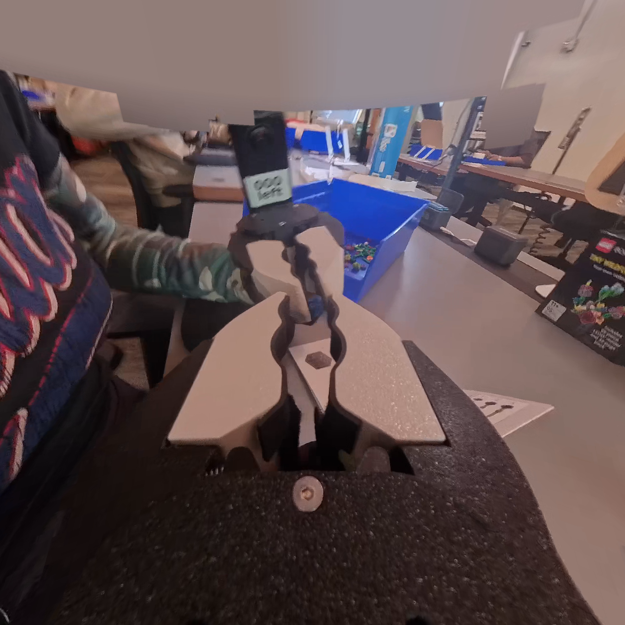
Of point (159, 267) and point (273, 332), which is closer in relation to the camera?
point (273, 332)

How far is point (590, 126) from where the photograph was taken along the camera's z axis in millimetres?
3428

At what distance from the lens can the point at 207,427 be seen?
0.066 meters

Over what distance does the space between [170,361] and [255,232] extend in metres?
0.156

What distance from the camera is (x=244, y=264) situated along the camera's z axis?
0.596 feet

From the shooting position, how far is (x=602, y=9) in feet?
10.812

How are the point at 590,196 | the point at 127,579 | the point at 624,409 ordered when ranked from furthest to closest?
the point at 590,196, the point at 624,409, the point at 127,579

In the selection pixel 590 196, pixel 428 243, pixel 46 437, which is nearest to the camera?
pixel 46 437

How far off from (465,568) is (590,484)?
278mm

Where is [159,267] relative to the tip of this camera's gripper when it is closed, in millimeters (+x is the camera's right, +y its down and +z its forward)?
(-179, -45, 165)

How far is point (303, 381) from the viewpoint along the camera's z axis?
0.260 m

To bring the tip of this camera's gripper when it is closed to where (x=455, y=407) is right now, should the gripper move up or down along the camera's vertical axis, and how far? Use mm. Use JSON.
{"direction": "down", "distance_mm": 34}

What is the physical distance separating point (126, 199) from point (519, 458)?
3536 mm

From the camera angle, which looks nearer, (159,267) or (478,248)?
(159,267)

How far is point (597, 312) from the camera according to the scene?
1.134ft

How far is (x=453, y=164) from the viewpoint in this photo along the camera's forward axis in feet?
2.967

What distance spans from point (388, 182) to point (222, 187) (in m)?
0.514

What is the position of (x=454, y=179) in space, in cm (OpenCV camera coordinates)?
(117.8, -110.2, 216.8)

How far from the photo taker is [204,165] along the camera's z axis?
84.2 cm

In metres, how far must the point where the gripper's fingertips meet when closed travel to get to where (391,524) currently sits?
0.110

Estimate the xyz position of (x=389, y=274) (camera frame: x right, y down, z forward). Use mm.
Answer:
(137, -67, 463)

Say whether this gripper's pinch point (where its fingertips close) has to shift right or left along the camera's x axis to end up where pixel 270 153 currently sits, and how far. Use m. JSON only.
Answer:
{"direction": "left", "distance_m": 0.032}

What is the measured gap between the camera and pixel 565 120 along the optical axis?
366.1 cm

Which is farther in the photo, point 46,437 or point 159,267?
point 159,267

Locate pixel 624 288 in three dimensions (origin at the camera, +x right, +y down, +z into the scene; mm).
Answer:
(382, -29, 320)

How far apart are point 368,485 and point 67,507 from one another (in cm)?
21.9

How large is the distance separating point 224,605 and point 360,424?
0.041 metres
